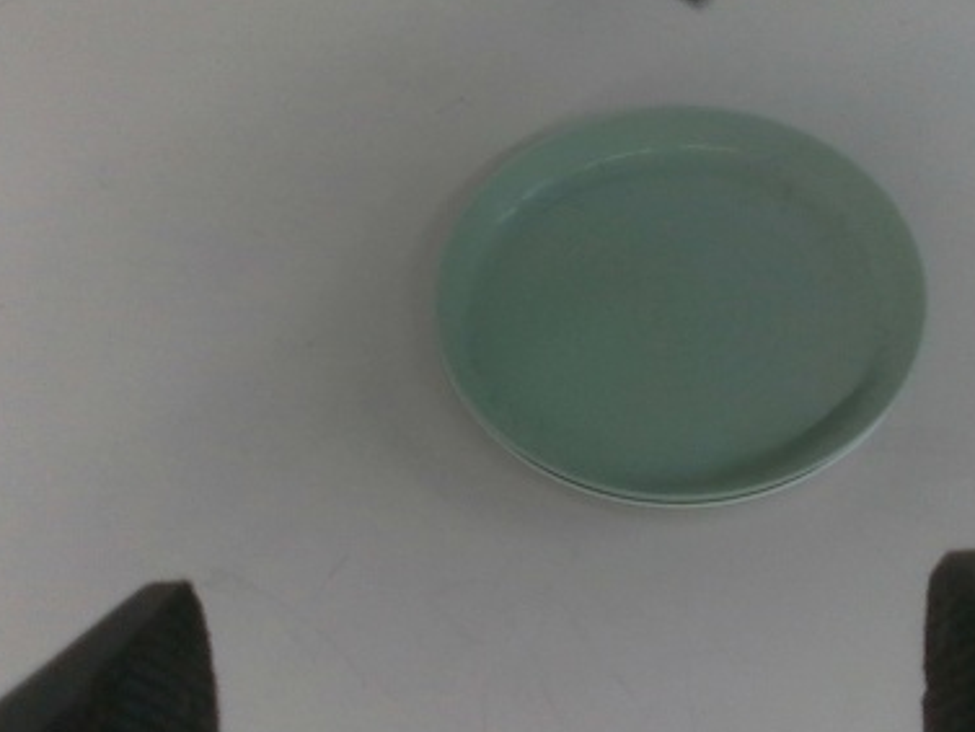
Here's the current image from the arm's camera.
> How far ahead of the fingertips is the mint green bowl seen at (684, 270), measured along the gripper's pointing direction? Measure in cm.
35.6 cm
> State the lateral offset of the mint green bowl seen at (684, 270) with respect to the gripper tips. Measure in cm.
right by 5.4 cm
